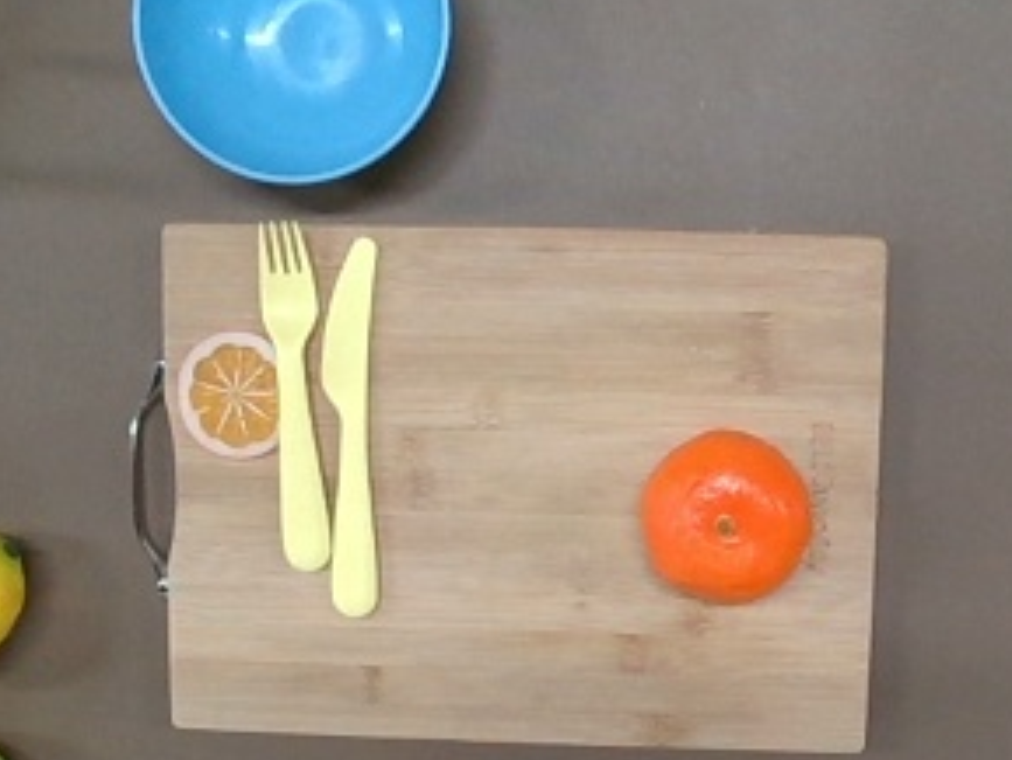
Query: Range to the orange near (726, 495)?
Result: 22.2 inches
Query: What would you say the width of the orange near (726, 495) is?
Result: 2.8 inches
